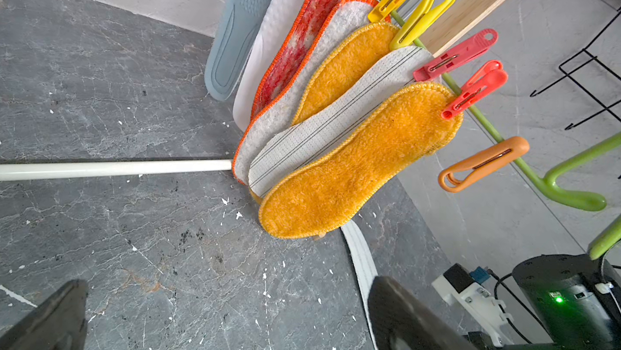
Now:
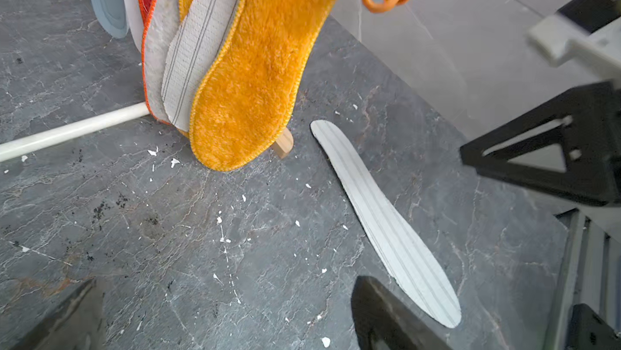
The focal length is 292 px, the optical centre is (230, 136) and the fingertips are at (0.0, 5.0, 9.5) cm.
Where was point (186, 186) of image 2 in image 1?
[245, 239]
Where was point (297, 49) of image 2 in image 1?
[375, 180]
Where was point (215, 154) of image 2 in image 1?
[277, 222]
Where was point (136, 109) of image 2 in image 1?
[222, 164]
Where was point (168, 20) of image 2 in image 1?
[280, 117]
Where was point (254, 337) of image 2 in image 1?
out of view
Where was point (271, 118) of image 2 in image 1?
[335, 215]
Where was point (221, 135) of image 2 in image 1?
[289, 211]
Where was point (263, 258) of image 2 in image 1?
[292, 321]
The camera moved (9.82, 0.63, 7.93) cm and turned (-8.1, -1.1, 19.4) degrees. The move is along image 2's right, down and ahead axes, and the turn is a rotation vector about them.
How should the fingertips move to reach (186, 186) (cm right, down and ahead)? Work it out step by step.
Match in image 1: (245, 239)
Lens distortion: small
Without the rotation = (245, 239) rotated by (8.1, 1.1, -19.4) degrees = (275, 184)
Parallax in x = 275 - 186 = 89 px
Pixels from centre = 275 - 230 = 45 px
Depth = (focal length * move right - pixels from centre * move ahead) / parallax = (292 * 9.82 - 45 * 7.93) / 89 = (2867.44 - 356.85) / 89 = 2510.59 / 89 = 28.2 cm
Right of the camera: about -4.2 cm
Down from the camera: about 4.6 cm
From the fingertips = (right, down, depth) - fingertips = (-4.2, 4.6, 28.2) - (0.0, 5.0, 9.5) = (-4.2, -0.4, 18.7) cm
Would the fingertips close on that exact spot? no
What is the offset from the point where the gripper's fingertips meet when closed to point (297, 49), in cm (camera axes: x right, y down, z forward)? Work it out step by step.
Match in image 1: (375, 180)
Lens distortion: small
Without the rotation = (375, 180) rotated by (8.1, 1.1, -19.4) degrees = (382, 87)
Parallax in x = 382 - 297 = 85 px
Pixels from centre = 382 - 230 = 152 px
Depth = (focal length * move right - pixels from centre * move ahead) / parallax = (292 * 9.82 - 152 * 7.93) / 85 = (2867.44 - 1205.36) / 85 = 1662.08 / 85 = 19.6 cm
Right of the camera: about 4.5 cm
Down from the camera: about -5.4 cm
From the fingertips = (right, down, depth) - fingertips = (4.5, -5.4, 19.6) - (0.0, 5.0, 9.5) = (4.5, -10.4, 10.1) cm
Would the fingertips close on that exact spot? no
